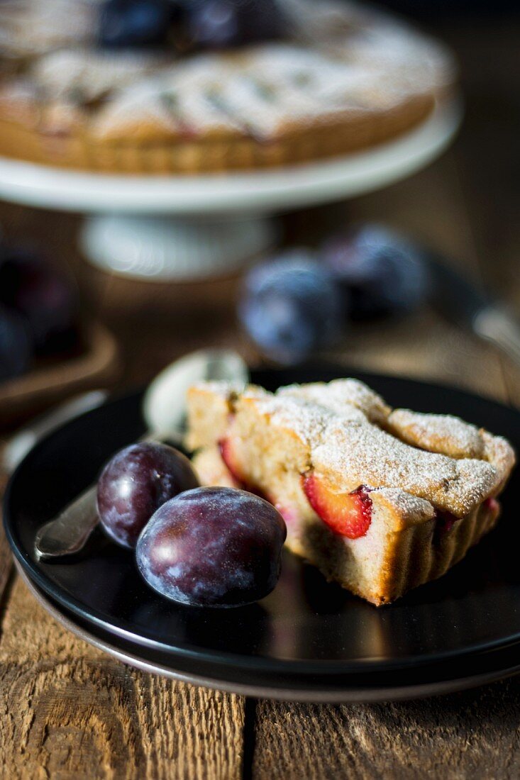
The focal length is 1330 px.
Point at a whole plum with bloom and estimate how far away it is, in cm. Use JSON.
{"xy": [212, 548], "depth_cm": 38.4}
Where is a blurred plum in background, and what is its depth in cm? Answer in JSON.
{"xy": [292, 306], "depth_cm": 61.2}
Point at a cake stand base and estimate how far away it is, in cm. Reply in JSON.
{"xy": [173, 244], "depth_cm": 71.1}
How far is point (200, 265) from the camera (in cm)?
71.3
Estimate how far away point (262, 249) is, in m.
0.742
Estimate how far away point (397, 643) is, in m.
0.378
